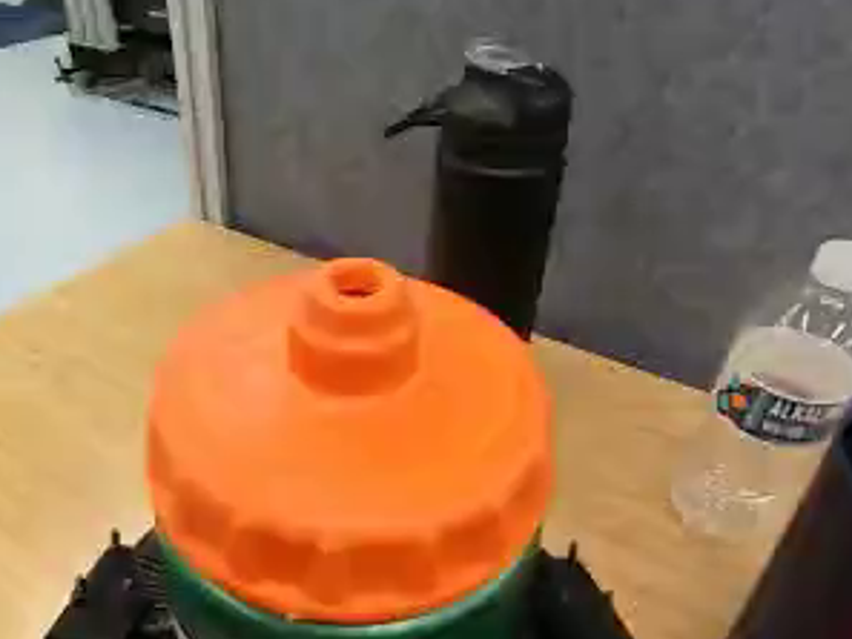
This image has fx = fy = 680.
Question: Would the claim 'the white cap at (847, 265) sits to the left of the ribbed orange lid from the camera's view' be accurate?
Answer: no

Question: To slide the ribbed orange lid until it touches the tall black bottle at (503, 116), which way, left or right, must the ribbed orange lid be pushed as seen in the image?
Answer: right

Question: A rope from the camera is just long enough to reach the white cap at (847, 265). Would it reach the ribbed orange lid too?
Answer: yes

Question: If a robot asked for the leftmost of the tall black bottle at (503, 116) and the white cap at (847, 265) picked the tall black bottle at (503, 116), did it make a mistake?
Answer: no

